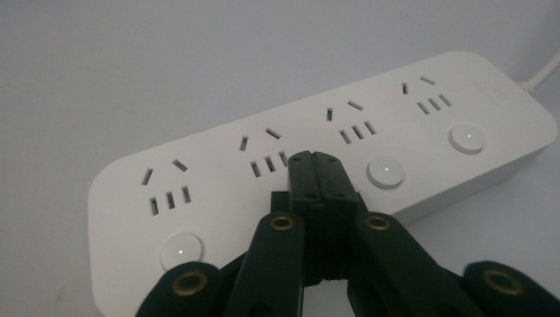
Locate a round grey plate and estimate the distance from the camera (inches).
Not visible.
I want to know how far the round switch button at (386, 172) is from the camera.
4.6 inches.
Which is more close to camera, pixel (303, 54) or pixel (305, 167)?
Pixel (305, 167).
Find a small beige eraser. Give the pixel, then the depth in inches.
No small beige eraser in view.
